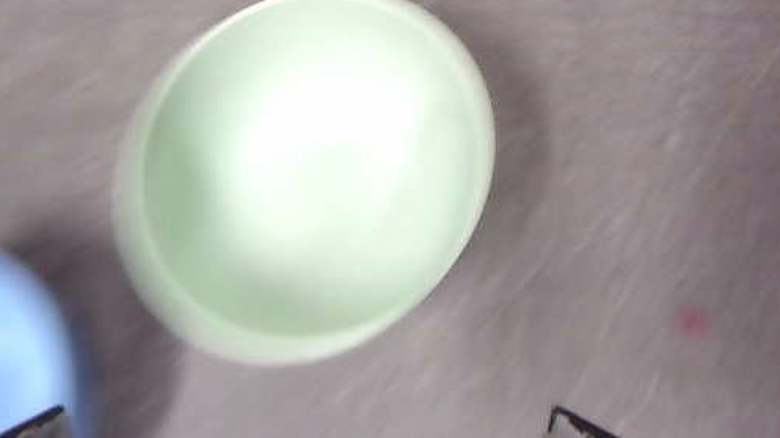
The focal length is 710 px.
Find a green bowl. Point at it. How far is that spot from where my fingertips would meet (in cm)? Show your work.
Where the fingertips would meet: pixel (310, 424), depth: about 13.4 cm
Green bowl: pixel (306, 160), depth: about 30.5 cm
Ahead = object depth - fingertip depth = 30.5 - 13.4 = 17.1 cm
Right of the fingertips: about -0.2 cm
Down from the fingertips: about -8.1 cm
Total distance = sqrt(ahead^2 + right^2 + down^2) = sqrt(17.1^2 + (-0.2)^2 + (-8.1)^2) = 18.9 cm
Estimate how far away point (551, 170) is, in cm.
28.3
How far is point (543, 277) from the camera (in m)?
0.28
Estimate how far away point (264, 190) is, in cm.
30.9
